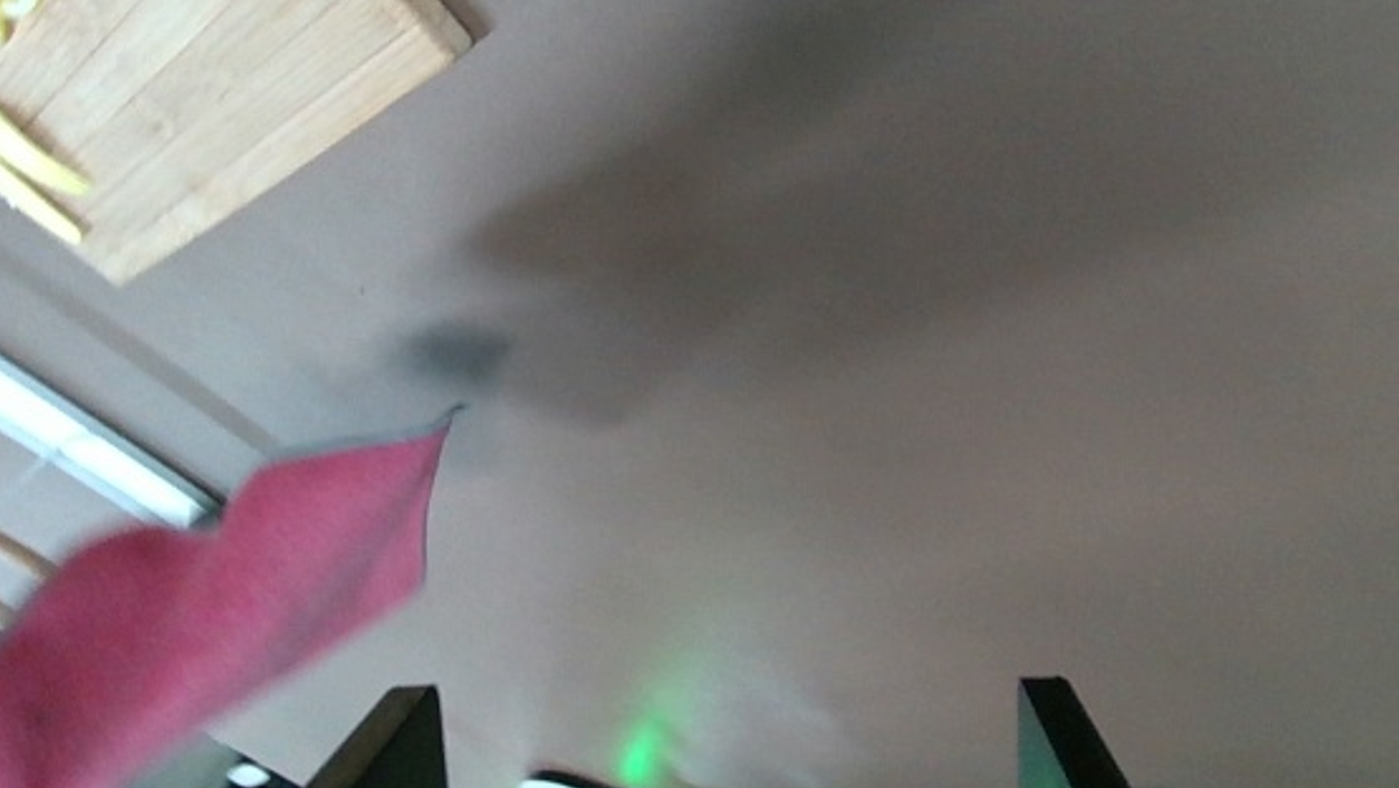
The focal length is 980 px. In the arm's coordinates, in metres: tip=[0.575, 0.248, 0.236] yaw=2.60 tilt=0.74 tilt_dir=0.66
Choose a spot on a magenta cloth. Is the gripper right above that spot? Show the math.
Magenta cloth: at (162, 625)
Spot straight below the gripper: (980, 30)
Error right in the picture ≈ -0.265 m
Error up in the picture ≈ -0.191 m
Picture right, in the arm's axes = (cos(yaw), sin(yaw)) = (cos(2.60), sin(2.60)) = (-0.857, 0.516)
Picture up, in the arm's axes = (-sin(yaw), cos(yaw)) = (-0.516, -0.857)
Move = error right × picture right + error up × picture up = -0.265 × (-0.857, 0.516) + (-0.191) × (-0.516, -0.857) = (0.326, 0.027) m
Goal = tip + move = (0.575, 0.248) + (0.326, 0.027) = (0.901, 0.275) m
Distance to move = √(0.326² + 0.027²) = 0.327 m
Lined up (within 0.02 m)? 0.327 ≥ 0.02, so no
